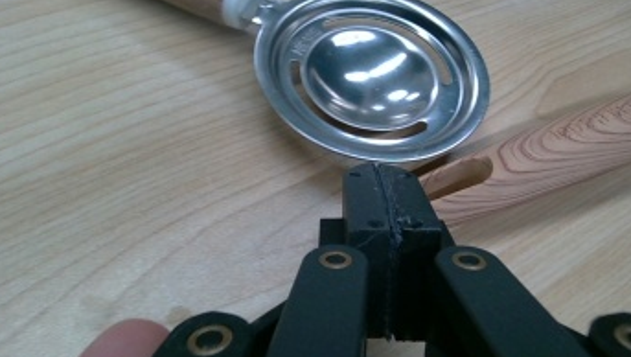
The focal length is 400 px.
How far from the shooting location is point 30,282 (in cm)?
9.5

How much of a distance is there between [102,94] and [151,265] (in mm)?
58

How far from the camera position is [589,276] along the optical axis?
0.11 m

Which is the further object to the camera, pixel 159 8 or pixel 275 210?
pixel 159 8

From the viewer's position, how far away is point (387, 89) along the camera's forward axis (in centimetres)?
12.2

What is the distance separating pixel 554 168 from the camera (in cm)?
10.6

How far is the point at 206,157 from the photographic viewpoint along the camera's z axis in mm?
117

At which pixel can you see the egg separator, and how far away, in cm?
(370, 72), 12.4 cm

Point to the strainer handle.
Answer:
(582, 140)

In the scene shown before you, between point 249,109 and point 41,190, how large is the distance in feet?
0.20

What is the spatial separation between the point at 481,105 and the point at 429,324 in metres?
0.07

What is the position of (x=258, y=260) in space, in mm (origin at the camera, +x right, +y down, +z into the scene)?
(-15, 21, 103)

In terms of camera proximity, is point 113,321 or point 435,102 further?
point 435,102

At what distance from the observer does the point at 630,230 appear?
0.12 metres

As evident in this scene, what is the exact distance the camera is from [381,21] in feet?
0.45

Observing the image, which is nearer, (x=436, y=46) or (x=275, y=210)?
(x=275, y=210)

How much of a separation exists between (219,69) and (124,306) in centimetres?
7.8

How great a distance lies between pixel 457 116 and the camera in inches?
4.67

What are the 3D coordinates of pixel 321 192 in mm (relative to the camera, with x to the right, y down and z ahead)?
(2, 4, 115)
